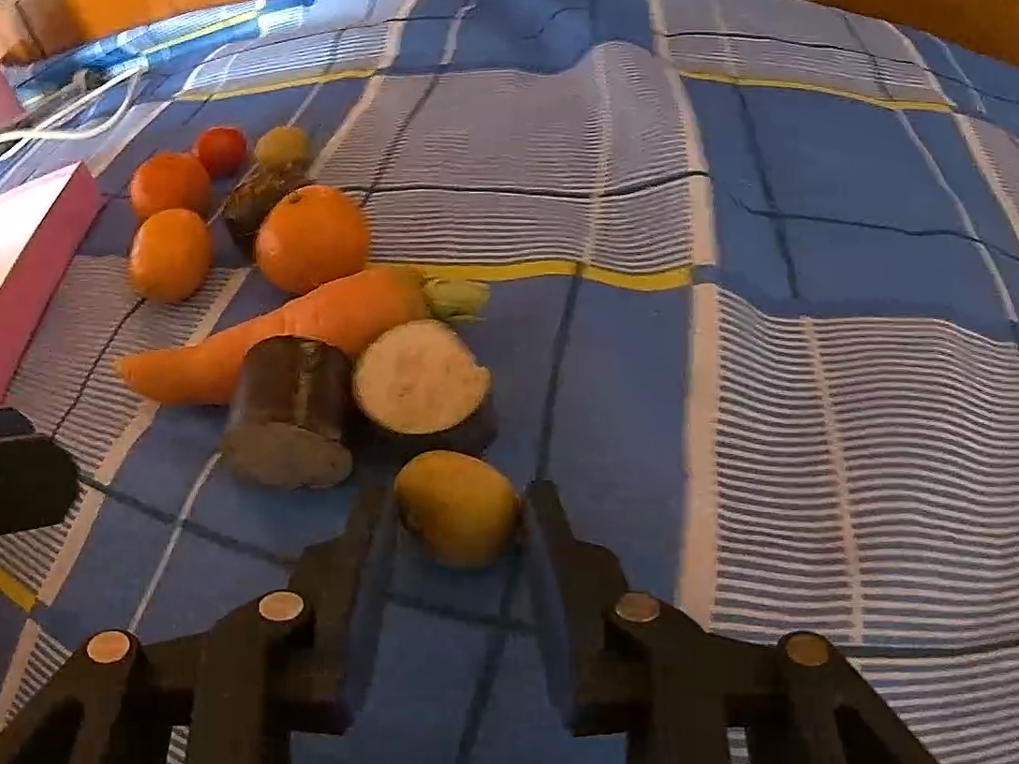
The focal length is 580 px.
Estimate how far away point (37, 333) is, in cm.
21.7
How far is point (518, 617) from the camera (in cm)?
11.6
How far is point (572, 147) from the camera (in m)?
0.23
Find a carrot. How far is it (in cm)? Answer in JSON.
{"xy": [347, 313], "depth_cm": 15.5}
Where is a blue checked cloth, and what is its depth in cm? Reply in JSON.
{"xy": [846, 330], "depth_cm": 14.9}
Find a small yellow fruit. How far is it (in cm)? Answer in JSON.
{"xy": [461, 507], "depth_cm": 11.5}
